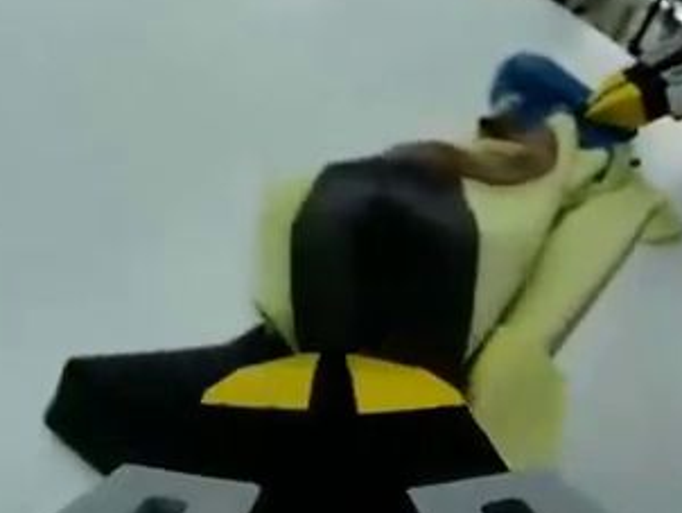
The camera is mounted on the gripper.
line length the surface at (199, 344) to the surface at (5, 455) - 0.078 metres
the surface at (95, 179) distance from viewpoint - 0.183 metres
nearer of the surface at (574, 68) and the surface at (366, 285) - the surface at (366, 285)
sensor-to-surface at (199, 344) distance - 0.157 metres
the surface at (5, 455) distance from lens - 0.111 metres
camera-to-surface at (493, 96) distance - 0.328 metres
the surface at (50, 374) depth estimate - 0.133 metres
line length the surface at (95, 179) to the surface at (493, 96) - 0.275 metres
